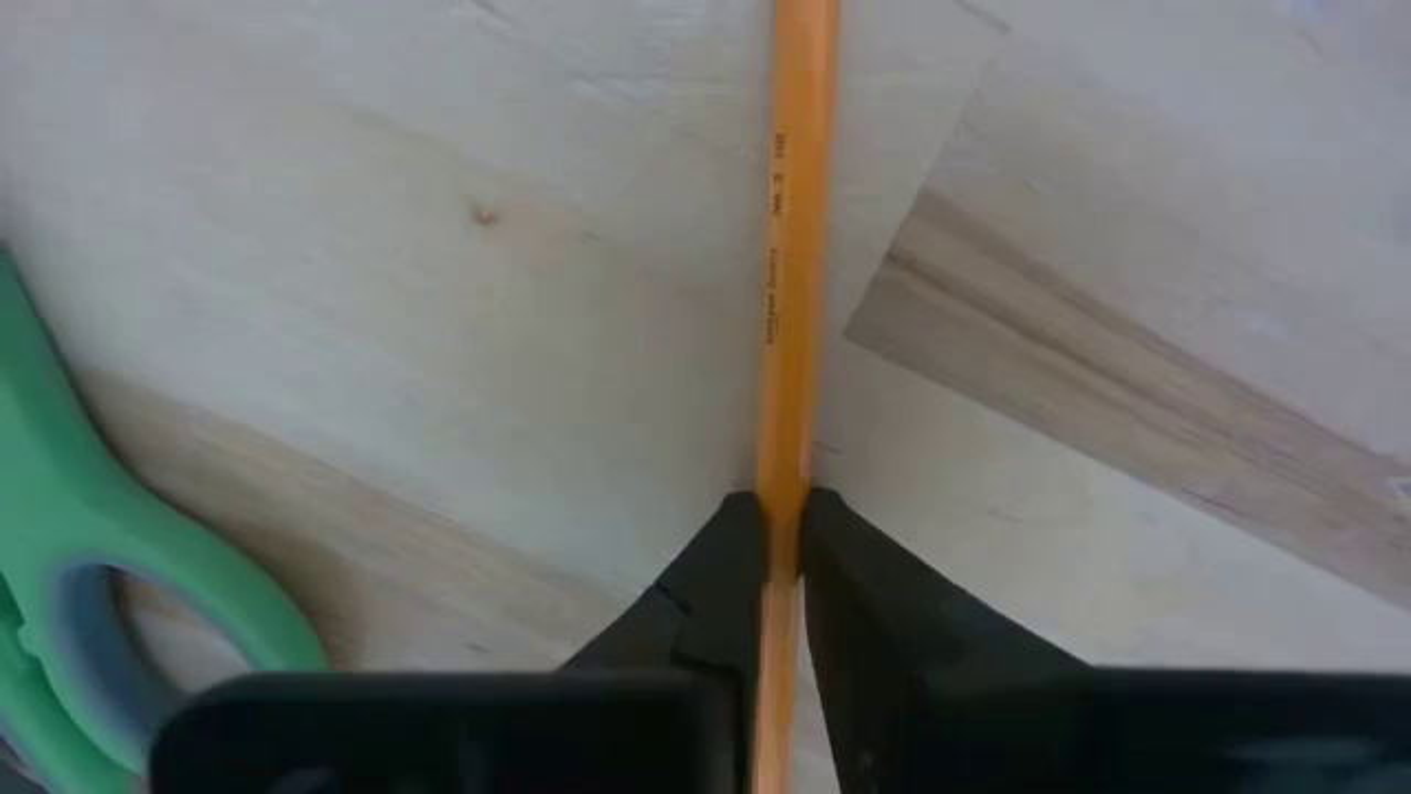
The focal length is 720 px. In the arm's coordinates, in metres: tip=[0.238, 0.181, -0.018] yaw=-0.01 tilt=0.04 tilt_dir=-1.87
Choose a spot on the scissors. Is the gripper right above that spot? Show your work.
Scissors: at (91, 528)
Where the gripper would land: (774, 523)
Offset right in the picture ≈ -0.094 m
Offset up in the picture ≈ 0.005 m
Picture right, in the arm's axes = (cos(yaw), sin(yaw)) = (cos(-0.01), sin(-0.01)) = (1.000, -0.010)
Picture up, in the arm's axes = (-sin(yaw), cos(yaw)) = (0.010, 1.000)
Move = offset right × picture right + offset up × picture up = -0.094 × (1.000, -0.010) + 0.005 × (0.010, 1.000) = (-0.094, 0.006) m
Target = tip + move = (0.238, 0.181) + (-0.094, 0.006) = (0.144, 0.187) m
Distance to move = √((-0.094)² + 0.006²) = 0.094 m
Lined up (within 0.02 m)? 0.094 ≥ 0.02, so no
